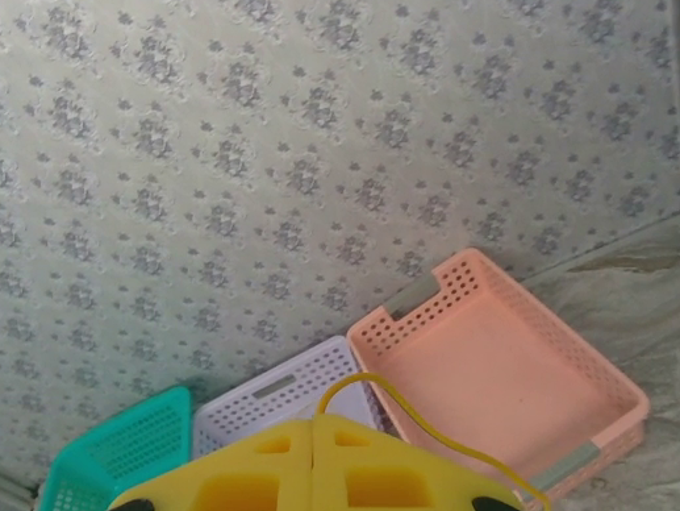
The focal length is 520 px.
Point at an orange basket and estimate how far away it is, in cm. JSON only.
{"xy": [480, 357], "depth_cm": 65.7}
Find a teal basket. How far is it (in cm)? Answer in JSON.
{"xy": [138, 444], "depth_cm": 79.4}
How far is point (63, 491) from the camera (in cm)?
76.0
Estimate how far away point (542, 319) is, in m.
0.581
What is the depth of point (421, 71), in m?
0.537
